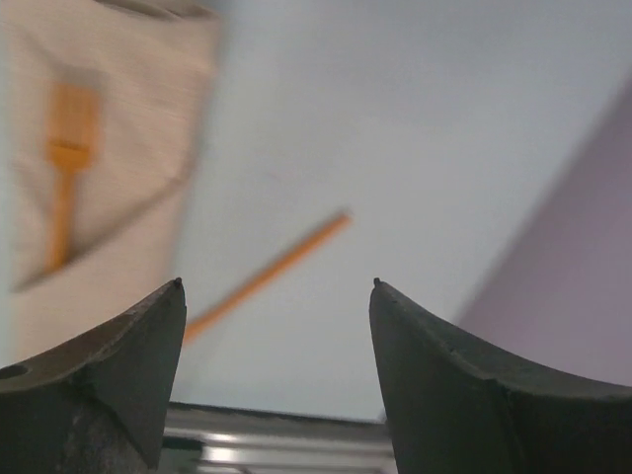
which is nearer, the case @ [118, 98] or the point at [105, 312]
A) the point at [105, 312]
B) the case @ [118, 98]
B
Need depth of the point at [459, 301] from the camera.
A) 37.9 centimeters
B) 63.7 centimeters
A
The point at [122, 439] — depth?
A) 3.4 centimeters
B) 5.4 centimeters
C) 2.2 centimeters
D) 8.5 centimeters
D
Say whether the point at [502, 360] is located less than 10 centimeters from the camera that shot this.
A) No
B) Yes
B
